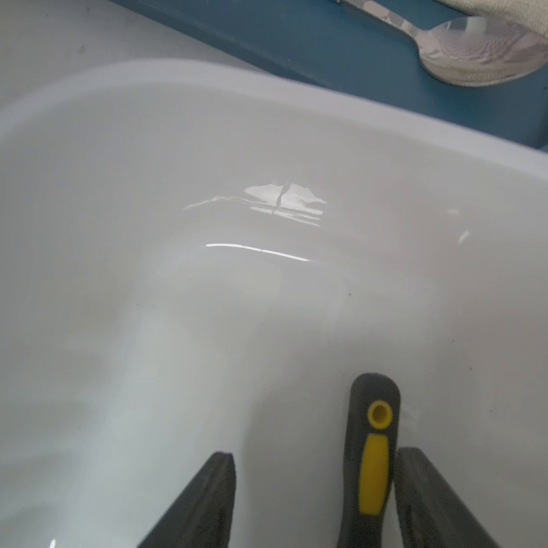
**Question:** What offset, measured in the gripper's frame, separates the fingertips from the tray at <317, 42>, in millimetres? A rough figure will do.
**Answer:** 8 mm right, then 117 mm up, then 110 mm forward.

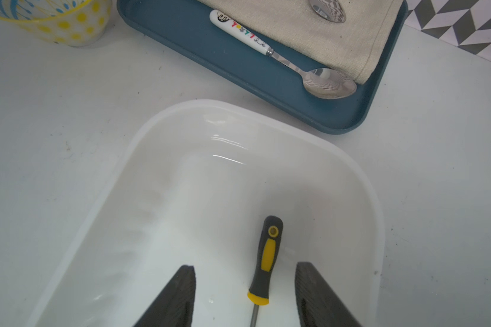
**Question:** What offset, measured in the gripper's frame, separates the fingertips from the tray at <161, 12>, in millimetres? A rough figure will do.
**Answer:** 86 mm left, then 125 mm up, then 224 mm forward.

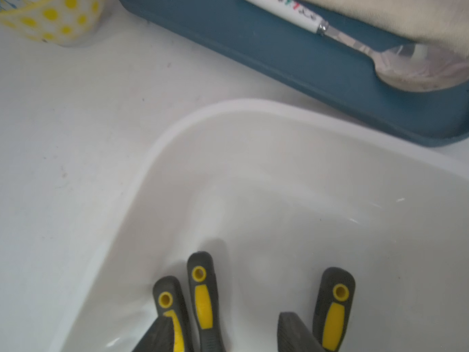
**Question:** What offset, measured in the gripper's frame, separates the fingertips from the tray at <198, 6>, in millimetres? A rough figure will do.
**Answer:** 13 mm left, then 129 mm up, then 169 mm forward.

